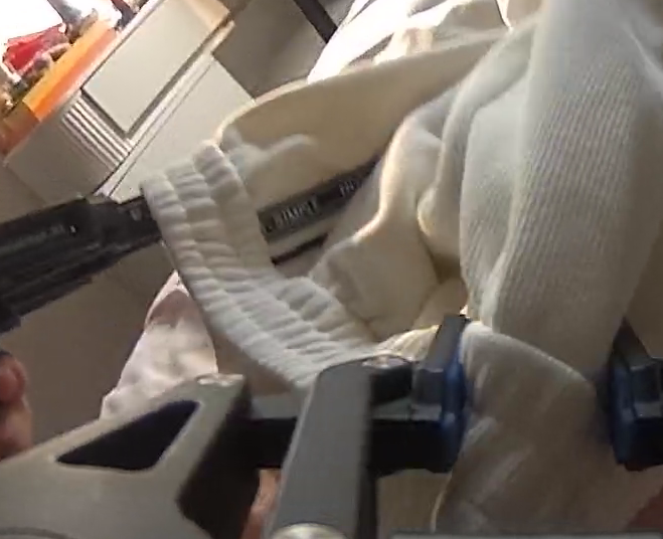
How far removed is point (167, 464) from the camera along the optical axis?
0.078 meters

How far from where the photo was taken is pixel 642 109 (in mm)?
124

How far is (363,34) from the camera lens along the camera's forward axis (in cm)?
61.4

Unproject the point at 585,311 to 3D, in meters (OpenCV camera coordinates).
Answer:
(0.040, 0.007, 0.115)

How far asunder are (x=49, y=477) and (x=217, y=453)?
2.0cm

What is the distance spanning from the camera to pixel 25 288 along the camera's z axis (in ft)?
0.897

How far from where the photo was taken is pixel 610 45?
133 mm

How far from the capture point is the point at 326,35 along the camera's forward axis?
4.836 ft

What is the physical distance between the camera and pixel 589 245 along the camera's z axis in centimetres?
11.8

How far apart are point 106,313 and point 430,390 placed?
1652 mm

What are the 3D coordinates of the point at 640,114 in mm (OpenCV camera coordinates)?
(55, -28, 124)

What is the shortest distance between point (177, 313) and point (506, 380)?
0.428 metres

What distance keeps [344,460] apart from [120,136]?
1.304 meters

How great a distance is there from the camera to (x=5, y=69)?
1.454m

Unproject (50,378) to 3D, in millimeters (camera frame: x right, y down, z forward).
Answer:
(-630, 252, 1574)

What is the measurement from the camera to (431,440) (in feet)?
0.321
